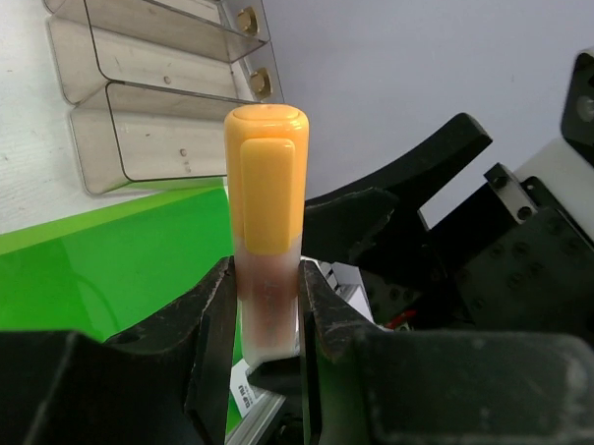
Is the surface at column 38, row 155 nearer than 20 cm to the camera or not? Return a boolean. False
Work out how far the surface at column 422, row 120 is from the camera's viewpoint. No need to be exact. 51 cm
The surface at column 349, row 110: less than 40 cm from camera? Return a boolean. False
At what distance from the camera does the surface at column 585, row 246 appear? No need to be exact. 14 cm
How far off is the surface at column 239, row 346 from whoever took this picture? No need to be exact. 42 cm
